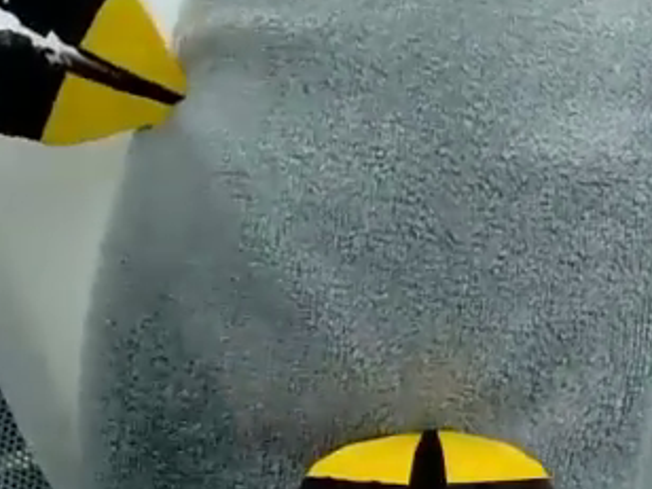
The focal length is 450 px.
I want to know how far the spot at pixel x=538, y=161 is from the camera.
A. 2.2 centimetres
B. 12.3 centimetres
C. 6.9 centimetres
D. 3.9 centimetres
B
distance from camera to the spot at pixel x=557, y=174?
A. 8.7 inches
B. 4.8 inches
B
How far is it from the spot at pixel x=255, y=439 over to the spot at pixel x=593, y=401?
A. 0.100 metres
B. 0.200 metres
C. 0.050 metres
A
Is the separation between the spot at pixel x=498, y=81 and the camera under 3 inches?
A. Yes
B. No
B
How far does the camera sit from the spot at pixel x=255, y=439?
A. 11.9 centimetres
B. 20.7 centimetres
A
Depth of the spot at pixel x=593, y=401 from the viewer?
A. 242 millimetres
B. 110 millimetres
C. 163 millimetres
B
